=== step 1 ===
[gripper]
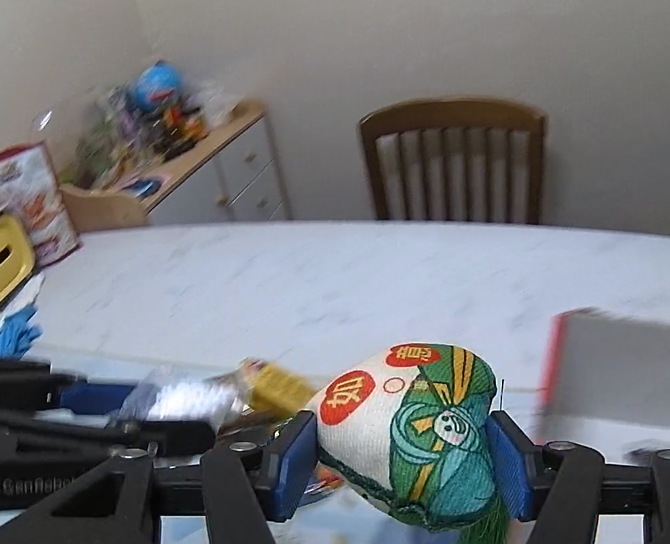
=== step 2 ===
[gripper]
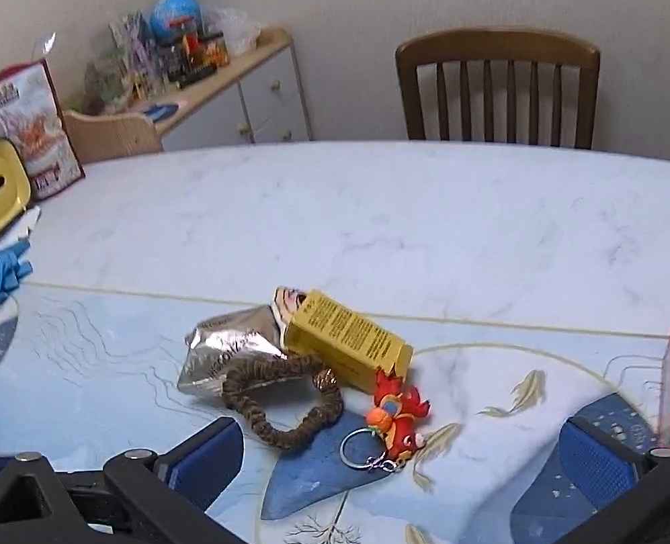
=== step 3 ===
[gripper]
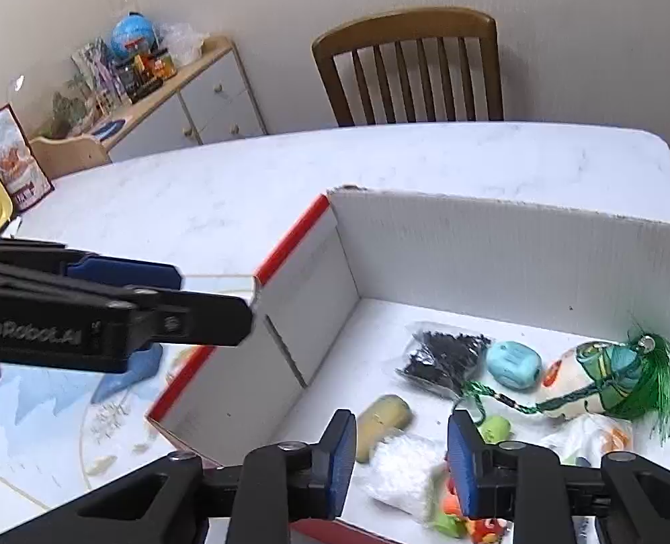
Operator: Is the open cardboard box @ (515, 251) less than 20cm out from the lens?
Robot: No
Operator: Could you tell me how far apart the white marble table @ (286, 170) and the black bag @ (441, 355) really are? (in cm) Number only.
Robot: 39.6
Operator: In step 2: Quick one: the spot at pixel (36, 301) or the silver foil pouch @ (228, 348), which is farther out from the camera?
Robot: spot at pixel (36, 301)
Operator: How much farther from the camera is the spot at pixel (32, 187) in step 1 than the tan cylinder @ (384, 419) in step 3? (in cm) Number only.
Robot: 46.7
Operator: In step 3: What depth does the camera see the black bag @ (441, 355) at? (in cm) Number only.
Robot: 33.9
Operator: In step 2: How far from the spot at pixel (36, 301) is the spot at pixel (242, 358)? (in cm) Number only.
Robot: 34.9
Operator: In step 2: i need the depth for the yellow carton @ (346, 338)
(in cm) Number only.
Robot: 31.1
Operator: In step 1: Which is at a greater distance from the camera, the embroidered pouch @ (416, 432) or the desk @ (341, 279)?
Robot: desk
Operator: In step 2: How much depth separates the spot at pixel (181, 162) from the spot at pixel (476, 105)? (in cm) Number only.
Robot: 38.6
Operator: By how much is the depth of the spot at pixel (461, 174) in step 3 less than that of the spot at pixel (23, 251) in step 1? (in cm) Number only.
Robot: 25.7
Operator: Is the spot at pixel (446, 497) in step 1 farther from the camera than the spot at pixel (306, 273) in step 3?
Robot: No
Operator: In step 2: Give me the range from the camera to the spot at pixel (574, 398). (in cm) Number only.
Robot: 28.5
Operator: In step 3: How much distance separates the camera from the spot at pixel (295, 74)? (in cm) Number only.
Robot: 137.9
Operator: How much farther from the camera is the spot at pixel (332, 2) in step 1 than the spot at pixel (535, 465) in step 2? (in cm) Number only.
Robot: 89.6
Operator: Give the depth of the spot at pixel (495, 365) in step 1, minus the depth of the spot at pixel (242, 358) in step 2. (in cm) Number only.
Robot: 13.3
